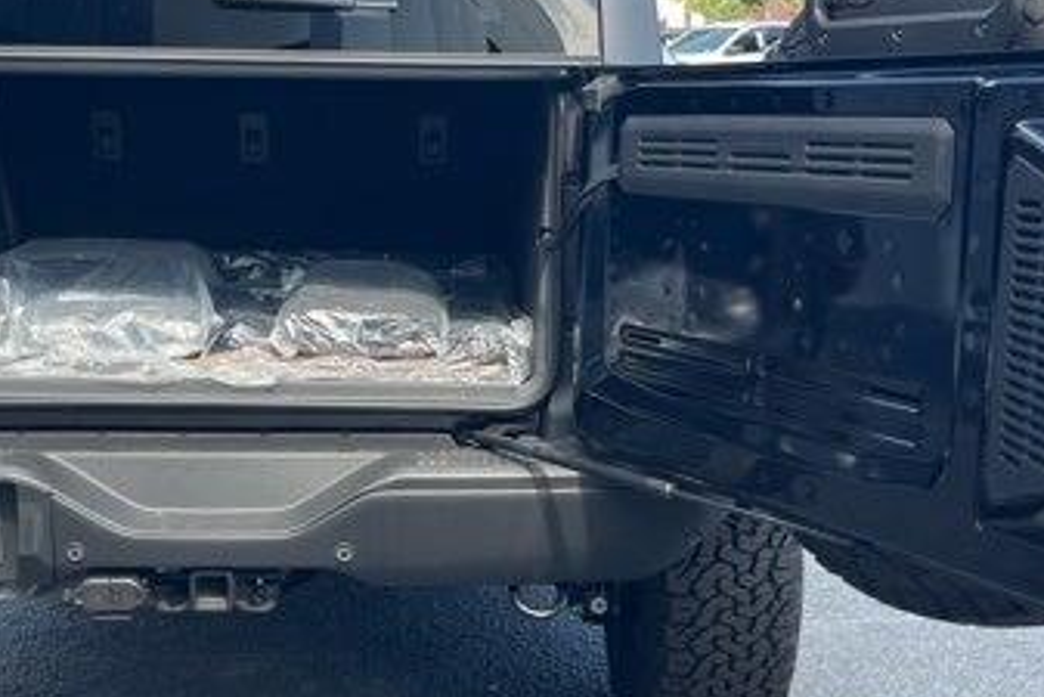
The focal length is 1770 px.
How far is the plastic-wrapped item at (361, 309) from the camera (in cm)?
381.2
